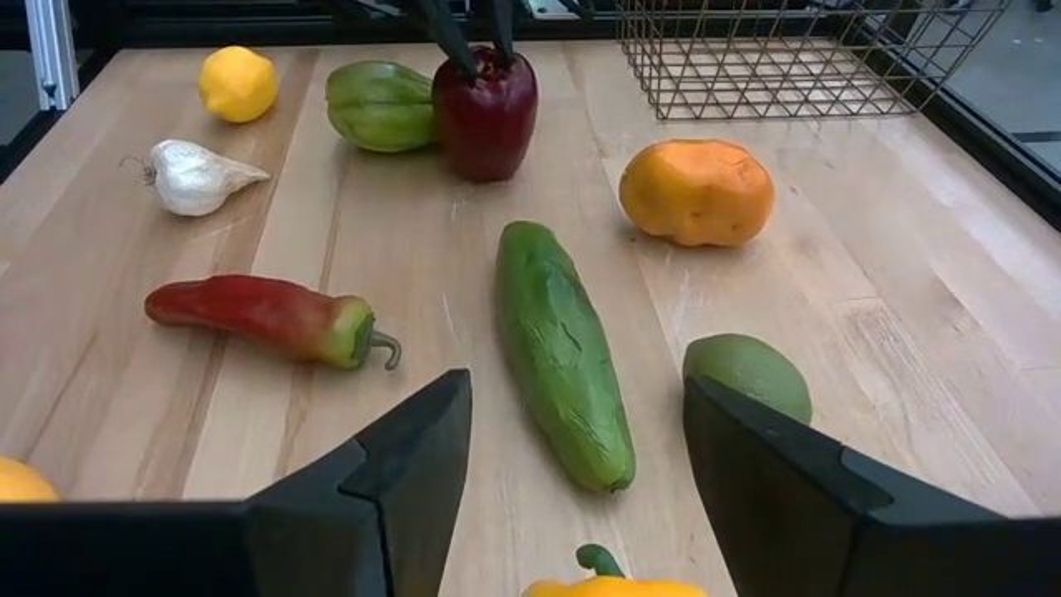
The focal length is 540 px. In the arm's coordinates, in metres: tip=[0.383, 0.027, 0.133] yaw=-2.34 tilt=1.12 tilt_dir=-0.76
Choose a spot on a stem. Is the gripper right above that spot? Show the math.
Stem: pixel (594, 558)
Going straight down, the gripper lands at: (572, 568)
Gap right in the picture ~ 0.008 m
Gap up in the picture ~ 0.002 m
Picture right, in the arm's axes = (cos(yaw), sin(yaw)) = (cos(-2.34), sin(-2.34)) = (-0.696, -0.718)
Picture up, in the arm's axes = (-sin(yaw), cos(yaw)) = (0.718, -0.696)
Move = gap right * picture right + gap up * picture up = 0.008 * (-0.696, -0.718) + 0.002 * (0.718, -0.696) = (-0.004, -0.007) m
Goal = tip + move = (0.383, 0.027) + (-0.004, -0.007) = (0.379, 0.020) m
Distance to move = sqrt((-0.004)**2 + (-0.007)**2) = 0.008 m
Lined up (within 0.02 m)? 0.008 < 0.02, so yes
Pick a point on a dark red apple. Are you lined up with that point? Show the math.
Dark red apple: pixel (484, 105)
Going straight down, the gripper lands at: (572, 568)
Gap right in the picture ~ -0.042 m
Gap up in the picture ~ 0.252 m
Picture right, in the arm's axes = (cos(yaw), sin(yaw)) = (cos(-2.34), sin(-2.34)) = (-0.696, -0.718)
Picture up, in the arm's axes = (-sin(yaw), cos(yaw)) = (0.718, -0.696)
Move = gap right * picture right + gap up * picture up = -0.042 * (-0.696, -0.718) + 0.252 * (0.718, -0.696) = (0.210, -0.145) m
Goal = tip + move = (0.383, 0.027) + (0.210, -0.145) = (0.593, -0.118) m
Distance to move = sqrt(0.210**2 + (-0.145)**2) = 0.255 m
Lined up (within 0.02 m)? 0.255 >= 0.02, so no
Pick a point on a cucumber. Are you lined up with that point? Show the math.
Cucumber: pixel (554, 342)
Going straight down, the gripper lands at: (572, 568)
Gap right in the picture ~ -0.003 m
Gap up in the picture ~ 0.094 m
Picture right, in the arm's axes = (cos(yaw), sin(yaw)) = (cos(-2.34), sin(-2.34)) = (-0.696, -0.718)
Picture up, in the arm's axes = (-sin(yaw), cos(yaw)) = (0.718, -0.696)
Move = gap right * picture right + gap up * picture up = -0.003 * (-0.696, -0.718) + 0.094 * (0.718, -0.696) = (0.070, -0.063) m
Goal = tip + move = (0.383, 0.027) + (0.070, -0.063) = (0.453, -0.036) m
Distance to move = sqrt(0.070**2 + (-0.063)**2) = 0.094 m
Lined up (within 0.02 m)? 0.094 >= 0.02, so no
